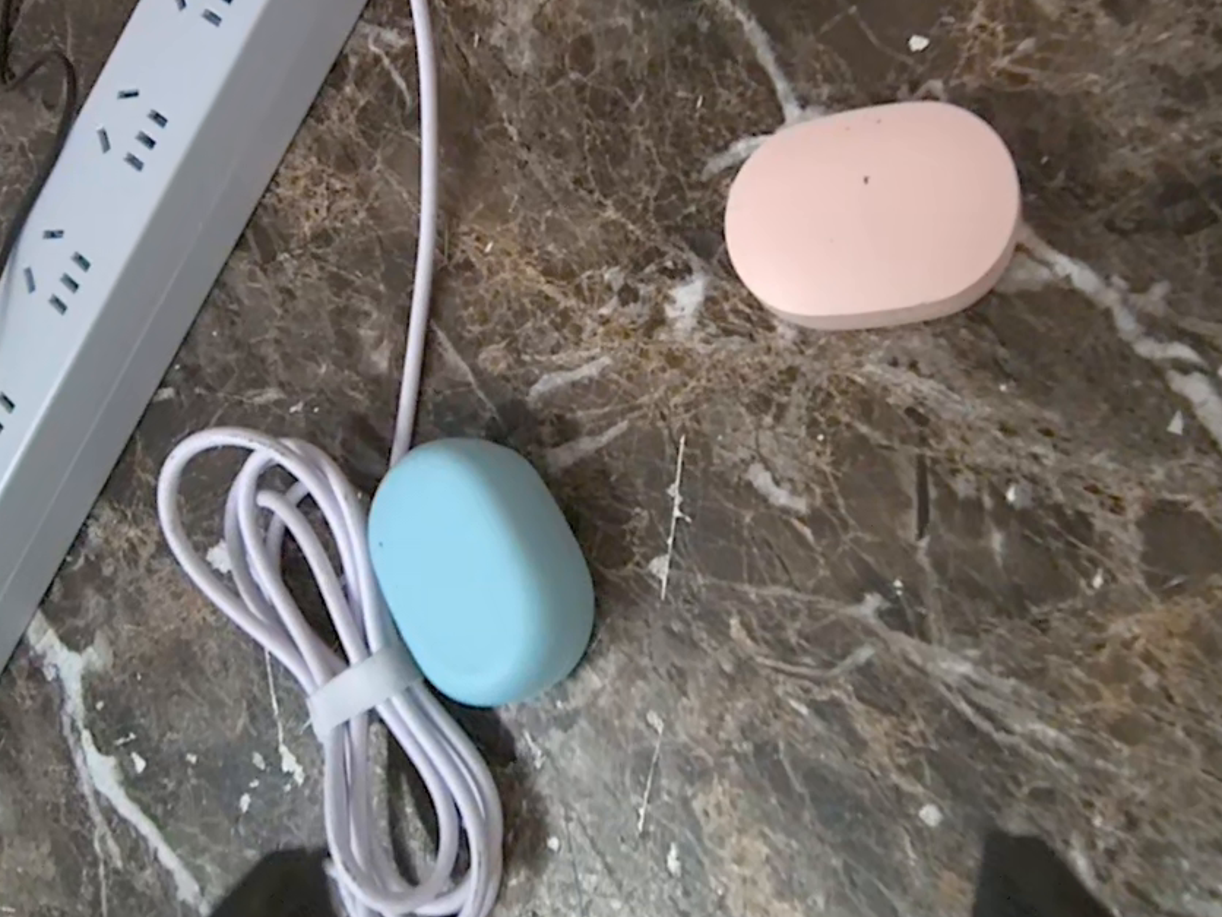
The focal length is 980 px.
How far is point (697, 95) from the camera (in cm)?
24.4
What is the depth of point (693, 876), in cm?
21.5
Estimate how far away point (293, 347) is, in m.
0.277
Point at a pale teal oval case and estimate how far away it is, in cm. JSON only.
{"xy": [474, 546], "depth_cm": 21.6}
